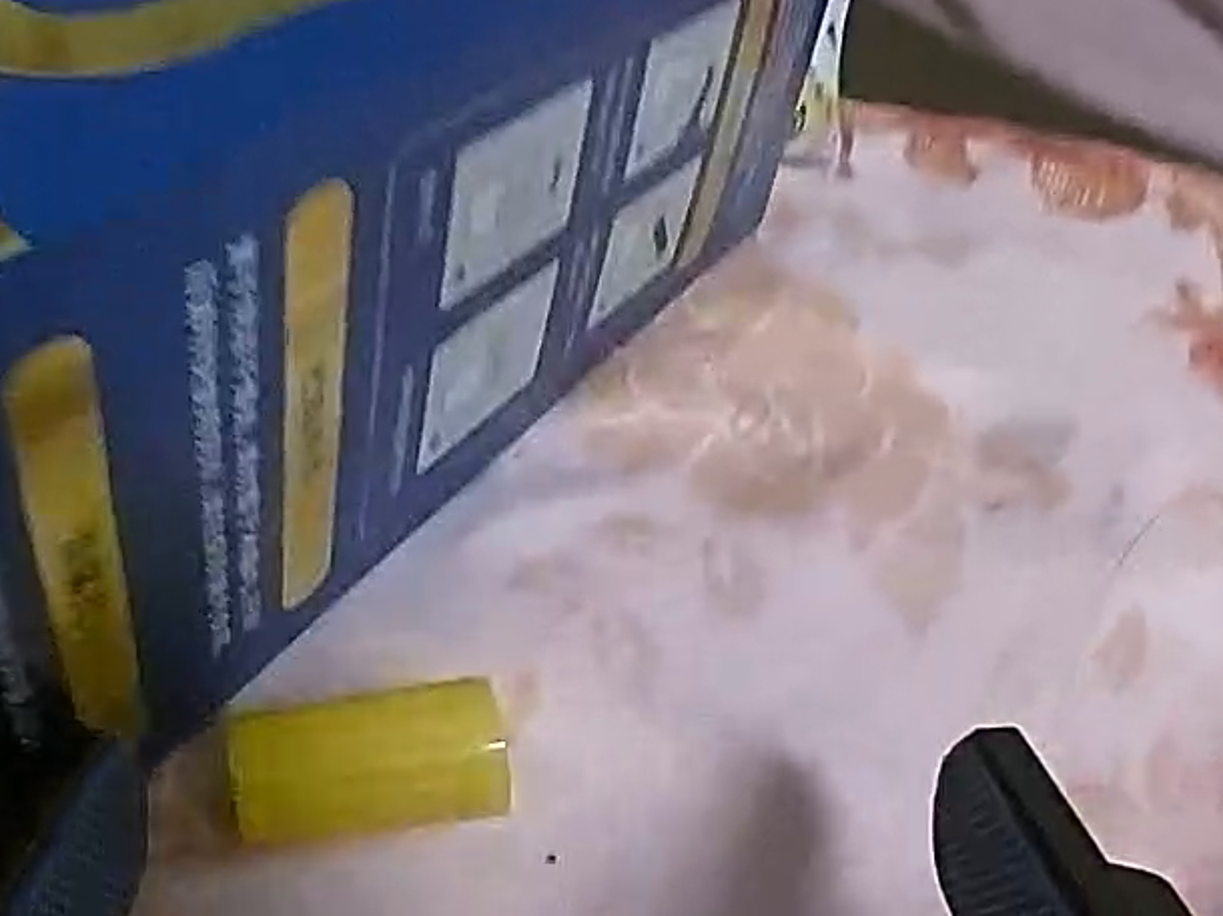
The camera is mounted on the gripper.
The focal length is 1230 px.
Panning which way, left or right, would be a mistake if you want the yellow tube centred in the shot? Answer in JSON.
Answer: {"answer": "right"}
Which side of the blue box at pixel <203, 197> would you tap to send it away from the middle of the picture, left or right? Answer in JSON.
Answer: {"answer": "right"}
